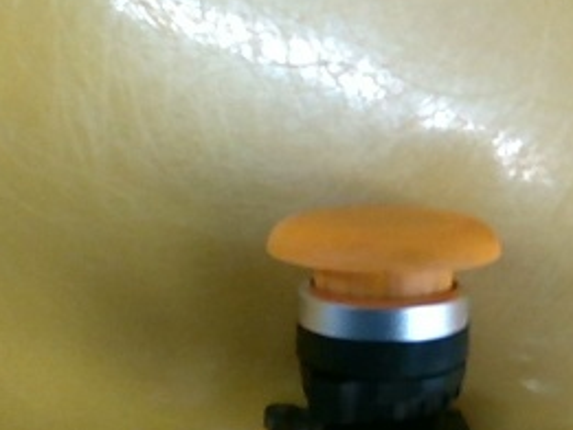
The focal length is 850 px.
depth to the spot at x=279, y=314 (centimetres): 16
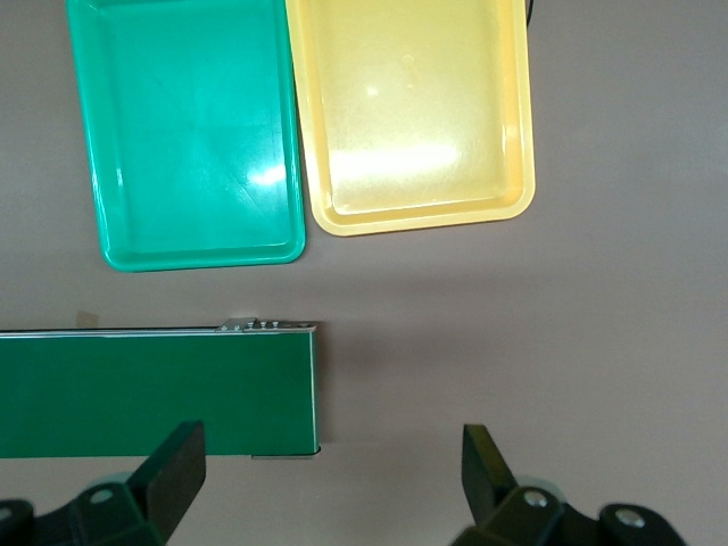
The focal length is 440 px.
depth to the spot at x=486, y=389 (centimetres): 58
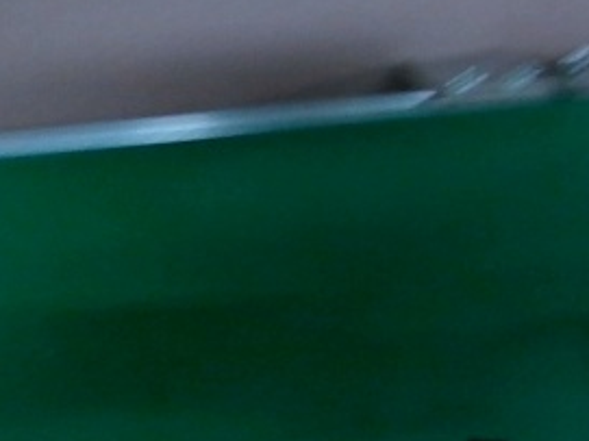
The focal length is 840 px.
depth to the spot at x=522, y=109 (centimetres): 22
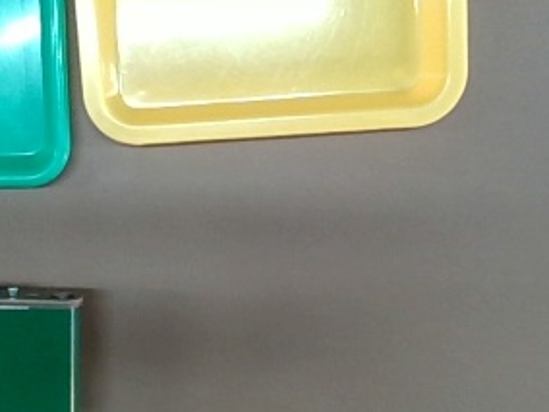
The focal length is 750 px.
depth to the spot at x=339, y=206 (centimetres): 56
